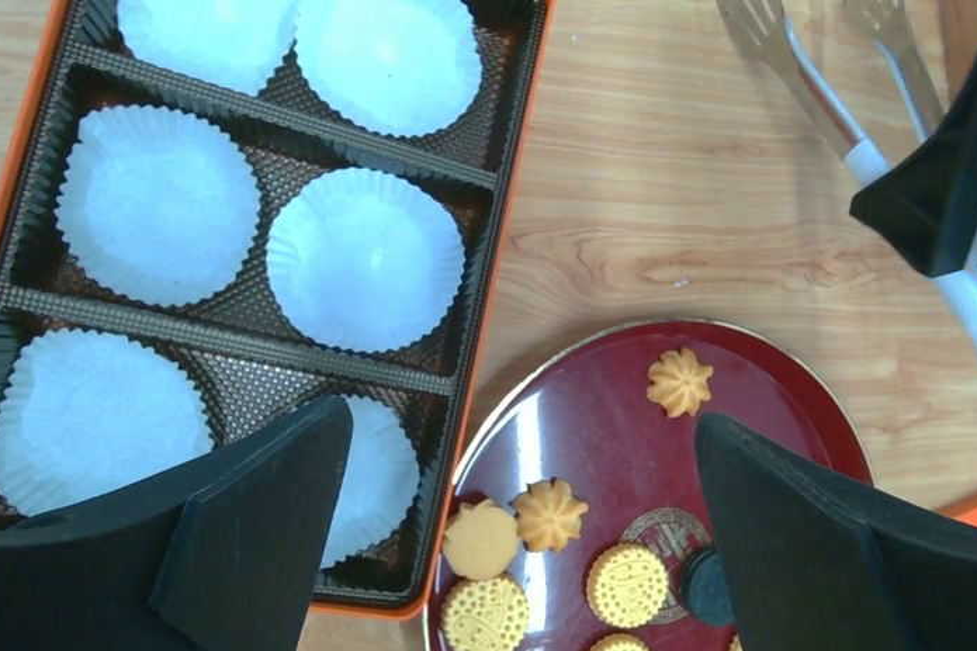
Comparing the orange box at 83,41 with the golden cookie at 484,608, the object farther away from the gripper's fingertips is the orange box.
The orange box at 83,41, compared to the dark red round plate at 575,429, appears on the left side in the image.
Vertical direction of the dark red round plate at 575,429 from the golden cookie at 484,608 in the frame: up
